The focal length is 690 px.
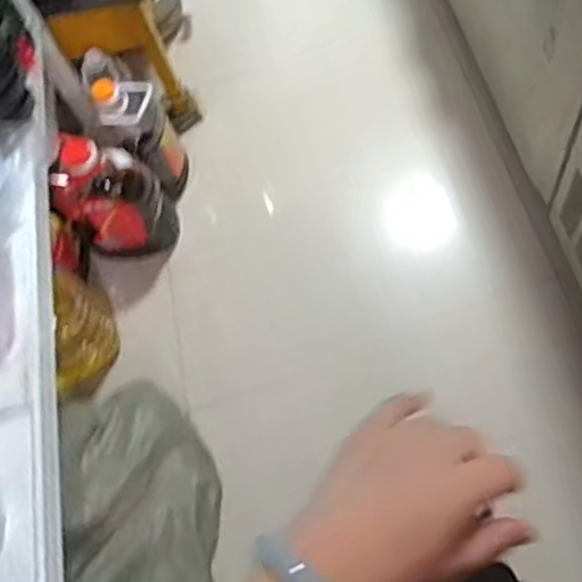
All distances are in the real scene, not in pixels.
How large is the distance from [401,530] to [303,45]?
192.6cm

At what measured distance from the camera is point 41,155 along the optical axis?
1.204 m

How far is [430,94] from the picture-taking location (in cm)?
167.7

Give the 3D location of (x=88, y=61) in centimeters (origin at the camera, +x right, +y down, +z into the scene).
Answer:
(-42.0, -49.3, 149.6)

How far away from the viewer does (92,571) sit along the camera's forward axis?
126.0 centimetres

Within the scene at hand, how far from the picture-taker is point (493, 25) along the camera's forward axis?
4.518 ft

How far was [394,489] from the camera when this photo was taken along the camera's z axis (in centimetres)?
36.9

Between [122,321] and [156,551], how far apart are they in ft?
1.572

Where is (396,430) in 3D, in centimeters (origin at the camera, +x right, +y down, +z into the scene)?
(6.3, 7.7, 41.2)

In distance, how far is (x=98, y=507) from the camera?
1318mm

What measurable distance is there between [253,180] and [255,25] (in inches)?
21.11

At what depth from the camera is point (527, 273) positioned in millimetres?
1535

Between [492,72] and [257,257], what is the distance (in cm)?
86.0

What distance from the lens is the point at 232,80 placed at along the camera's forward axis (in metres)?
2.045

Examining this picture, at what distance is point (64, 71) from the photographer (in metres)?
1.491

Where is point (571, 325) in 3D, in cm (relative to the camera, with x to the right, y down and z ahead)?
(59.5, 7.5, 141.8)

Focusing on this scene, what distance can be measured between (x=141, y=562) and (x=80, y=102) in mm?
898

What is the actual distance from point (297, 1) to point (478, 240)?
1037 mm
